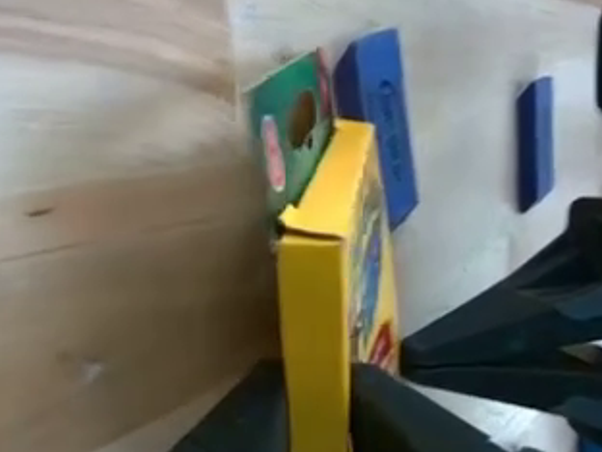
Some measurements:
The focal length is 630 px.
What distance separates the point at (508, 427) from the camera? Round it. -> 0.26 meters
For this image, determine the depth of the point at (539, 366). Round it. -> 0.16 meters
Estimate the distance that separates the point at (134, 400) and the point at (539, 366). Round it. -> 0.11 meters
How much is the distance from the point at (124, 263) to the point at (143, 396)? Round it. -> 0.02 meters
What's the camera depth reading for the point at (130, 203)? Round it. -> 0.09 meters
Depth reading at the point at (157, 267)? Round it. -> 0.10 meters
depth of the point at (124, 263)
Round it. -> 0.09 meters
